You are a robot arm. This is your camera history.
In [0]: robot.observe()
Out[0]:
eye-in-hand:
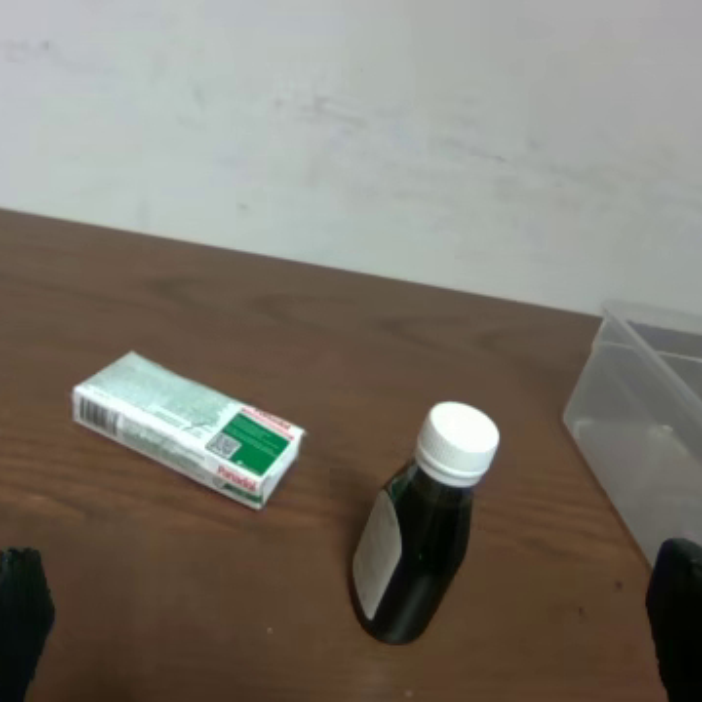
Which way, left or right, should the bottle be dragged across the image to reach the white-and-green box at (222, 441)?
Left
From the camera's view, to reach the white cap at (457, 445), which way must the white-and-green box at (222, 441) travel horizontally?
Right
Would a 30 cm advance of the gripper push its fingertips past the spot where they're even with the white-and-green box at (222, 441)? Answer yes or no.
Yes
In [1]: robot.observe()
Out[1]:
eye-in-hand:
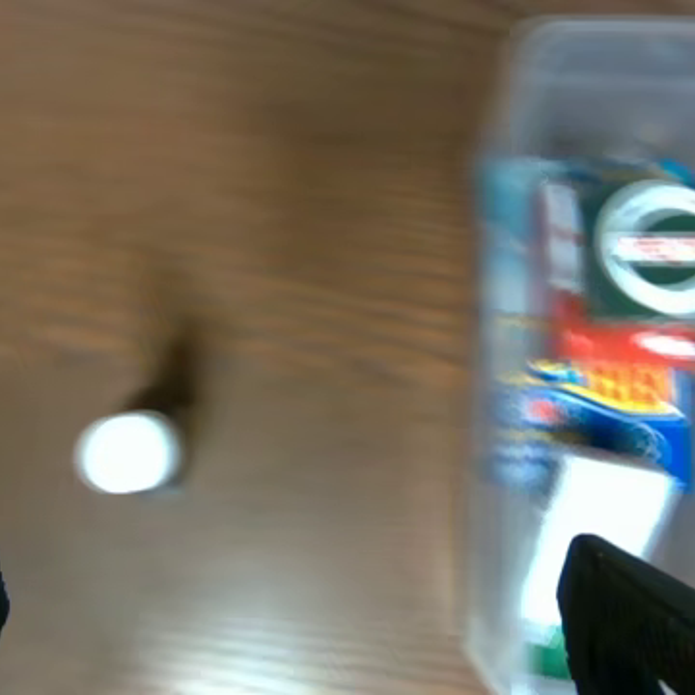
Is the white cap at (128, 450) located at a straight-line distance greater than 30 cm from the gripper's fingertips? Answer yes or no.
No
